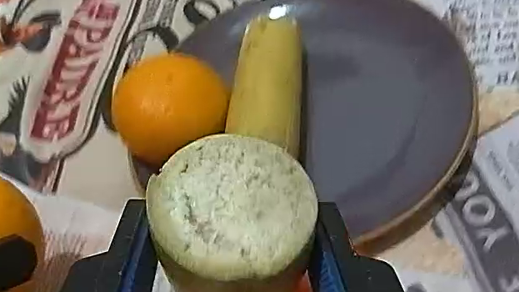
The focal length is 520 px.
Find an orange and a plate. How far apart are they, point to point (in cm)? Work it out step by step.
Orange: at (169, 98), depth ≈ 26.1 cm
Plate: at (391, 91), depth ≈ 27.1 cm
Offset in the image plane ≈ 11.9 cm
Depth offset = 27.1 - 26.1 = 1.0 cm
Total distance = √(offset in the image plane² + depth offset²) = √(11.9² + 1.0²) = 11.9 cm
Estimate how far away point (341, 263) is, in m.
0.094
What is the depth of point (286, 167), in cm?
11.2
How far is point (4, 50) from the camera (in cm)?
39.5
